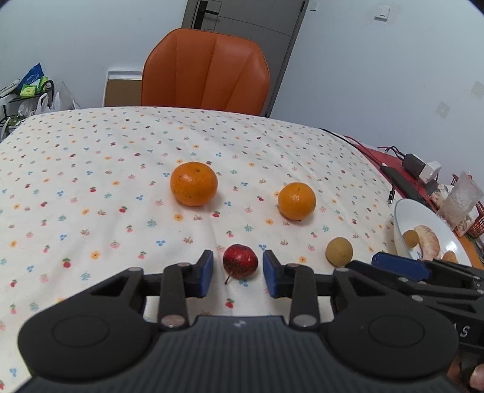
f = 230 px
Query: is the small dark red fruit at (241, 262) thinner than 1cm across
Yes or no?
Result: no
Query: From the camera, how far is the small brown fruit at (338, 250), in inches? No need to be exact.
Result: That's 7in.
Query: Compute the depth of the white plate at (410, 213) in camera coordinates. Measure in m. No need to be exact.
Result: Around 0.27m.
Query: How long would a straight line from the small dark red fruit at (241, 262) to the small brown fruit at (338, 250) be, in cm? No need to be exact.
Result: ~10cm
